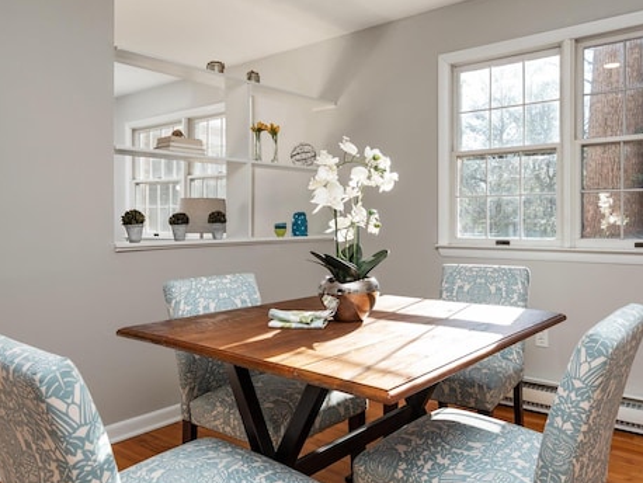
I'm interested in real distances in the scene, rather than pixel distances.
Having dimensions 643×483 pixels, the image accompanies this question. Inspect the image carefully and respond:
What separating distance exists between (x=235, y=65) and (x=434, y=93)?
2320 mm

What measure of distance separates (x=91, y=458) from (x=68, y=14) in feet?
8.22

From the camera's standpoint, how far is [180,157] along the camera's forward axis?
10.8 ft

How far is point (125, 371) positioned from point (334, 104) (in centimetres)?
256

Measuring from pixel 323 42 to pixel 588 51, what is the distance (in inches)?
83.2

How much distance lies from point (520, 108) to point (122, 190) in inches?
191

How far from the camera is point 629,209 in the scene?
9.82ft

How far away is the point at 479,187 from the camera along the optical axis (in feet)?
11.9

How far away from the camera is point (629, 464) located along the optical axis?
2517 mm

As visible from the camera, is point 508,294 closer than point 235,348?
No

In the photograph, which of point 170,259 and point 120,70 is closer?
point 170,259

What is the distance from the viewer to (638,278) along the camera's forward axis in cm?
291

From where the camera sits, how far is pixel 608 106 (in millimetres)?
3060

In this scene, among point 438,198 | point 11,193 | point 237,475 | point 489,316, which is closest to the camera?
point 237,475

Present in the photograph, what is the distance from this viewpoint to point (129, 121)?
6538mm

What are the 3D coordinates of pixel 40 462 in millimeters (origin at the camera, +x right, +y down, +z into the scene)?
(-518, 408, 1018)

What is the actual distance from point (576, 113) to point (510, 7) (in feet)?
2.70

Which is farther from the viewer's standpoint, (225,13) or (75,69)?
(225,13)

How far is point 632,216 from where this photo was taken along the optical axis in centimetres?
298

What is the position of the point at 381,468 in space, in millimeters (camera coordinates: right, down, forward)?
(173, 648, 1514)

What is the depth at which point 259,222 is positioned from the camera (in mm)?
4855

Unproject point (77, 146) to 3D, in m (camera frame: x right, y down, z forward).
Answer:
(-1.26, -0.49, 2.81)

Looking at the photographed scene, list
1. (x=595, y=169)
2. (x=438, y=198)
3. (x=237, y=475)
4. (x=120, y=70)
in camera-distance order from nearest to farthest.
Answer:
(x=237, y=475), (x=595, y=169), (x=438, y=198), (x=120, y=70)
